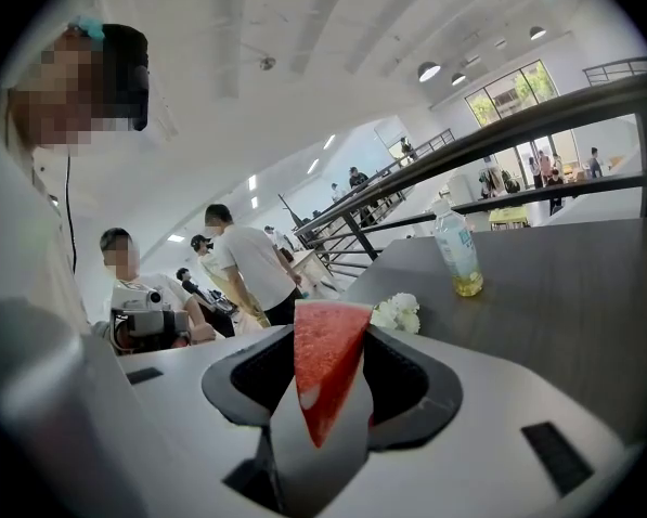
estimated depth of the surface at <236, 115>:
74.3 inches
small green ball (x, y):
no small green ball in view
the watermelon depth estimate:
3.1 inches
